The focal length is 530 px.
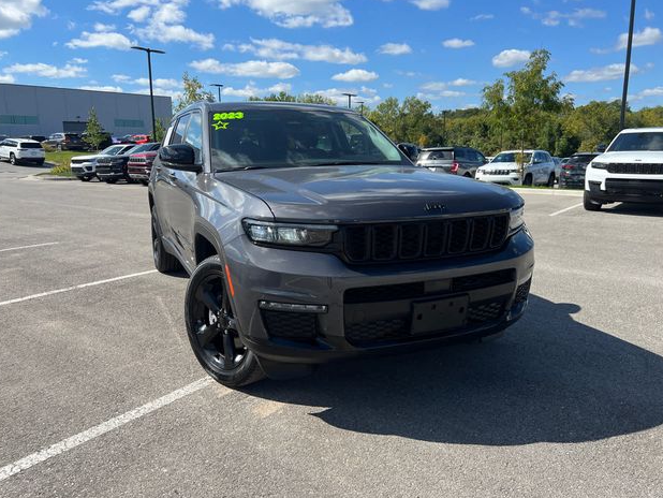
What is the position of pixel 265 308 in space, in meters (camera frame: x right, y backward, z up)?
(-0.33, -2.63, -0.30)

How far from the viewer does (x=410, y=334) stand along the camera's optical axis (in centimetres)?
271

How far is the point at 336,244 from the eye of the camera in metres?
2.62

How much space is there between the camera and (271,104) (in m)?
4.47

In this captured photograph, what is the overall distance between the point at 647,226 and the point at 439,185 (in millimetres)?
7899

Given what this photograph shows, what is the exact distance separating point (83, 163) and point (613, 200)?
23.1m

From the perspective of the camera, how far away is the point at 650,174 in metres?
10.00

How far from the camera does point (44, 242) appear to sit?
342 inches

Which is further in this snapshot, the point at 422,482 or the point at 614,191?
the point at 614,191

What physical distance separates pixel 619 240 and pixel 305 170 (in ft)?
21.2

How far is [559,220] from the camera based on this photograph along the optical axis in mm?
10350

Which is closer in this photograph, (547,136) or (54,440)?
(54,440)

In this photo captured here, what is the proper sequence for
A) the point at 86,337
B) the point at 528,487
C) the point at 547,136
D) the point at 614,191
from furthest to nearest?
the point at 547,136, the point at 614,191, the point at 86,337, the point at 528,487

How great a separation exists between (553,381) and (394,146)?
2.30m

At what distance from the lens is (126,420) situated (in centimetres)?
292

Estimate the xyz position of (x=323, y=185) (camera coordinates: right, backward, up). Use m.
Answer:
(-0.05, -3.01, 0.36)

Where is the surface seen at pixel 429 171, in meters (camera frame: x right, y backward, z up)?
(0.72, -3.89, 0.57)

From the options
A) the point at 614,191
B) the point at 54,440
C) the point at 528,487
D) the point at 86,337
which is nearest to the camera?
the point at 528,487

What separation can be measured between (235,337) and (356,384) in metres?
0.80

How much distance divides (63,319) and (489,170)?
54.7ft

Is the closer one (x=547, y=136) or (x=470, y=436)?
(x=470, y=436)

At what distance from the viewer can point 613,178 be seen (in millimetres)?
10399

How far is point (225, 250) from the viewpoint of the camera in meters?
2.85
